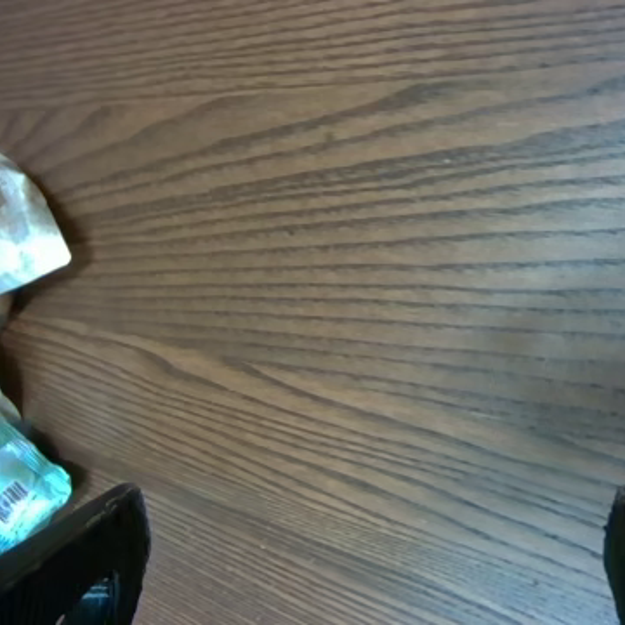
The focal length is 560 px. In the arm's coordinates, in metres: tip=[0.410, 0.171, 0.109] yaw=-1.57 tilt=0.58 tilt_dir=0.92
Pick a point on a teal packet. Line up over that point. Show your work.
Teal packet: at (9, 493)
Going straight down, the gripper lands at: (527, 383)
Gap right in the picture ≈ -0.276 m
Gap up in the picture ≈ -0.089 m
Picture right, in the arm's axes = (cos(yaw), sin(yaw)) = (cos(-1.57), sin(-1.57)) = (0.001, -1.000)
Picture up, in the arm's axes = (-sin(yaw), cos(yaw)) = (1.000, 0.001)
Move = gap right × picture right + gap up × picture up = -0.276 × (0.001, -1.000) + (-0.089) × (1.000, 0.001) = (-0.089, 0.276) m
Target = tip + move = (0.410, 0.171) + (-0.089, 0.276) = (0.321, 0.447) m
Length of the move = √((-0.089)² + 0.276²) = 0.290 m
Lined up to begin with (within 0.02 m)? 0.290 ≥ 0.02, so no
